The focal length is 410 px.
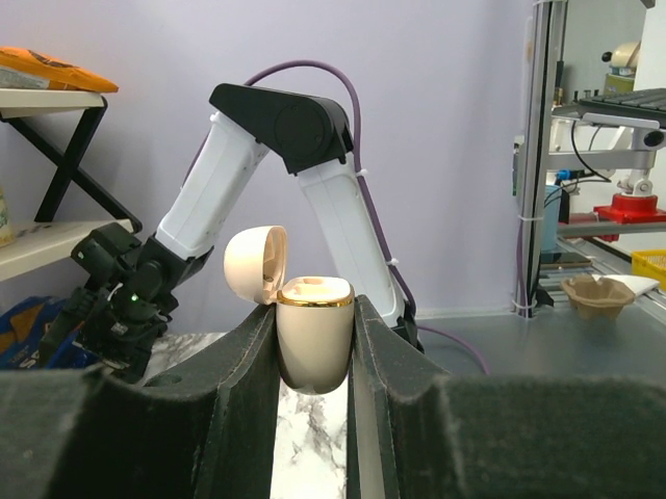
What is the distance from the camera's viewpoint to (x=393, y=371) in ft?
0.266

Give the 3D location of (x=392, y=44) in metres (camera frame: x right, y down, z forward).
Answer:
(0.092, -0.340, 0.654)

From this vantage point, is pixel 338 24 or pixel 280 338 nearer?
pixel 280 338

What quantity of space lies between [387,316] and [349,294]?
1.071 ft

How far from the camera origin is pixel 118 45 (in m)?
0.678

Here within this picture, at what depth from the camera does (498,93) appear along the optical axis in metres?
0.667

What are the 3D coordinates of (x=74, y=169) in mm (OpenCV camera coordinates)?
(-454, -147, 700)

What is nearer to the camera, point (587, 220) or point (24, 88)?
point (24, 88)

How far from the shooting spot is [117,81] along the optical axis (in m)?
0.697

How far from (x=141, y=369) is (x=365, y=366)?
23.80 inches

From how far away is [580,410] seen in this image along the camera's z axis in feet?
0.108

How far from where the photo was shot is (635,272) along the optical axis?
2.430 m

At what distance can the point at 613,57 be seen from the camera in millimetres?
2918

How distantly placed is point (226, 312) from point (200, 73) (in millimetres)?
447

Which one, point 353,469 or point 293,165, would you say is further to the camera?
point 353,469

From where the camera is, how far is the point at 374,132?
700 mm

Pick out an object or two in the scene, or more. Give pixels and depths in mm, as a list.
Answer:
- charging case (314,338): 120 mm

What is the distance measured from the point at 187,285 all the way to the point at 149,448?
32.03 inches
